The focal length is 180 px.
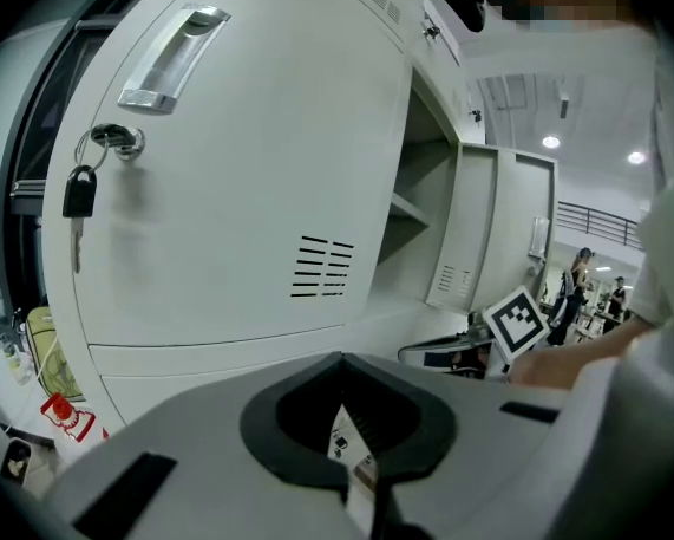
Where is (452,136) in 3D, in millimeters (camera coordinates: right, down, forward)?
(285, -330, 329)

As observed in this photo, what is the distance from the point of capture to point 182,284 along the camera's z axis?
0.344 feet

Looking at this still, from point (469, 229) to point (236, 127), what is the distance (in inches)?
18.37

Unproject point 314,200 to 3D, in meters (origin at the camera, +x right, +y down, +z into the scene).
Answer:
(-0.020, -0.062, 0.153)

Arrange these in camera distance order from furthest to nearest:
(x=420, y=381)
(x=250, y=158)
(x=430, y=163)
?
(x=430, y=163) → (x=250, y=158) → (x=420, y=381)

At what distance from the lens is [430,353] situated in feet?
0.679

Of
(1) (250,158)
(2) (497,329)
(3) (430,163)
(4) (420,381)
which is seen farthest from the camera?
(3) (430,163)

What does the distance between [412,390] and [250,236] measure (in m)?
0.139

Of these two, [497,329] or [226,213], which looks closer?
[226,213]

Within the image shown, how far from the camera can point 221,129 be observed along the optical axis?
0.091 m

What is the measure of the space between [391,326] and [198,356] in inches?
11.20

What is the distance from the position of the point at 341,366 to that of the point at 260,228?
0.114 meters

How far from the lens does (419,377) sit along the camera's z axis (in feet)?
0.239

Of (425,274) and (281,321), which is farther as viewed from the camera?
(425,274)

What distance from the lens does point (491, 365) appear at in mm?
153

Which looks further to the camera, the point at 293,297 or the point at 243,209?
the point at 293,297

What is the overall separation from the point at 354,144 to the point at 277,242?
0.127 metres

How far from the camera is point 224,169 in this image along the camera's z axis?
0.337ft

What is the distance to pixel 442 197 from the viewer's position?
0.404m

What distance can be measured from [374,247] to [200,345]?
210mm

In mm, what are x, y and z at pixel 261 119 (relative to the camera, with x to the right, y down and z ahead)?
(-58, -112, 104)

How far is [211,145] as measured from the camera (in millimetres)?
92

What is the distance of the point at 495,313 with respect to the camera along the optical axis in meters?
0.162
